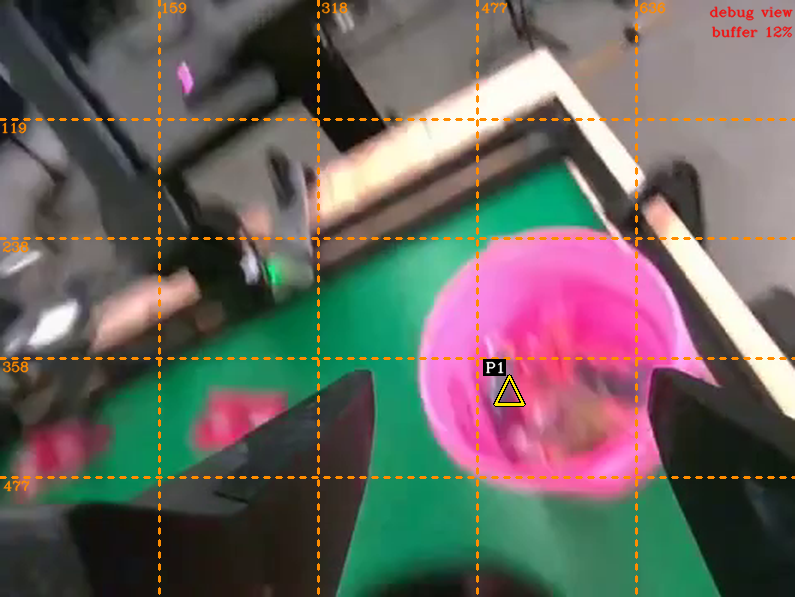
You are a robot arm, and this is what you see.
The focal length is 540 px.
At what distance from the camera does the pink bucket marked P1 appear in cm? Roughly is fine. 36 centimeters
